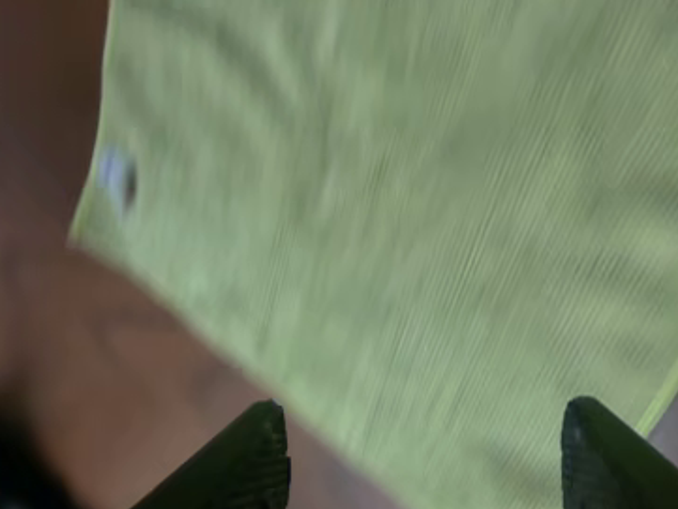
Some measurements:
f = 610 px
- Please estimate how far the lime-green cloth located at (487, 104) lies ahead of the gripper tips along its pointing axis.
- Still 12.9cm.
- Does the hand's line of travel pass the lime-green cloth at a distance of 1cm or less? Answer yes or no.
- No.
